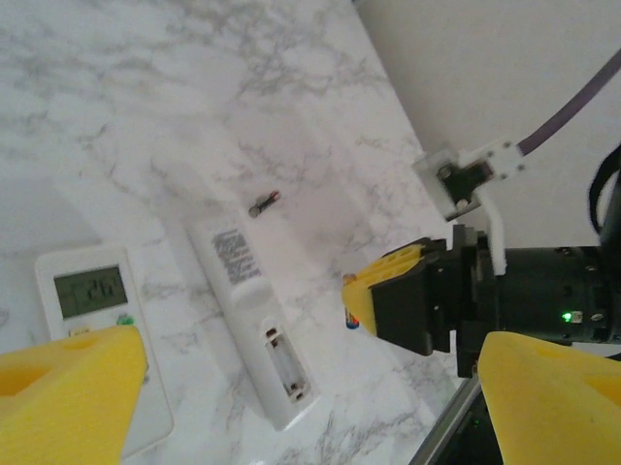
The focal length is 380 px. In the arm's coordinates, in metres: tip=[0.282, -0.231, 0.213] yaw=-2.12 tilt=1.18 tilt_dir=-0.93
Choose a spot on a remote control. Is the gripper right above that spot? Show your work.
Remote control: pixel (254, 310)
Going straight down, the gripper lands at: (91, 400)
Gap right in the image ≈ 0.098 m
Gap up in the image ≈ 0.074 m
Image right, in the arm's axes = (cos(yaw), sin(yaw)) = (cos(-2.12), sin(-2.12)) = (-0.522, -0.853)
Image up, in the arm's axes = (-sin(yaw), cos(yaw)) = (0.853, -0.522)
Move = gap right × image right + gap up × image up = 0.098 × (-0.522, -0.853) + 0.074 × (0.853, -0.522) = (0.012, -0.122) m
New position = tip + move = (0.282, -0.231) + (0.012, -0.122) = (0.294, -0.353) m
Distance to move = √(0.012² + (-0.122)²) = 0.123 m
Lined up (within 0.02 m)? 0.123 ≥ 0.02, so no
